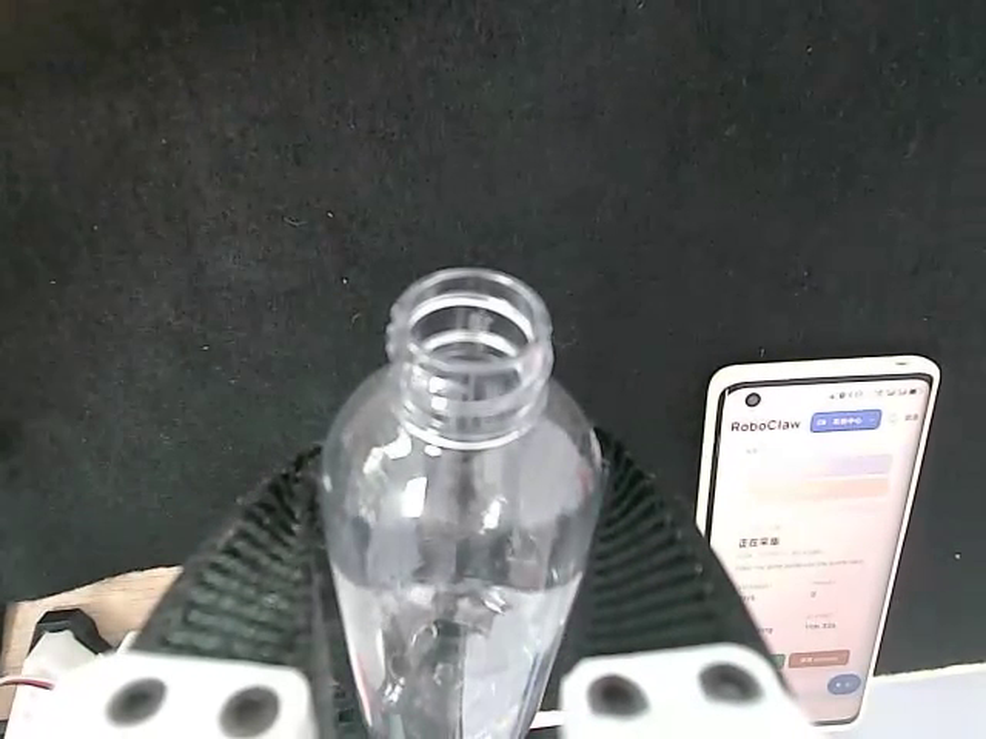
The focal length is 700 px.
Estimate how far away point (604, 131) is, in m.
0.21
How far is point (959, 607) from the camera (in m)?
0.28
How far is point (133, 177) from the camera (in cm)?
20.5
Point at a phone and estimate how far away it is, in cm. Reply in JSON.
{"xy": [812, 445], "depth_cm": 24.6}
